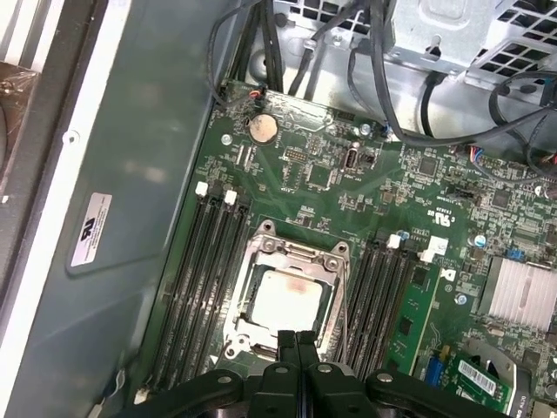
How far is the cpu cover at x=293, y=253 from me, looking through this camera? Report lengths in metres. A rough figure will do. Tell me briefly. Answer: 0.24 m.
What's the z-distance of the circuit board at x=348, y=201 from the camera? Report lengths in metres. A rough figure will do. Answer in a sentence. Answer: I'd estimate 0.25 m.
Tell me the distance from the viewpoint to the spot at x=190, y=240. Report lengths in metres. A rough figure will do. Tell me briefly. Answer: About 0.25 m.
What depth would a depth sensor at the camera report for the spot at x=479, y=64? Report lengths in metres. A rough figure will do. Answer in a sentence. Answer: The camera is 0.25 m from the spot at x=479, y=64.
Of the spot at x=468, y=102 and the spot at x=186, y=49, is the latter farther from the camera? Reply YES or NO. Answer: NO
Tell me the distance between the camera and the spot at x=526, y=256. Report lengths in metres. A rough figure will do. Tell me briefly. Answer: 0.25 m.
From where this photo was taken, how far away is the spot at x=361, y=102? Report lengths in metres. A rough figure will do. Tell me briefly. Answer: Looks like 0.26 m.
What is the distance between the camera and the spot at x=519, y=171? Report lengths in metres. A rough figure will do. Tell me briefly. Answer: Approximately 0.25 m.
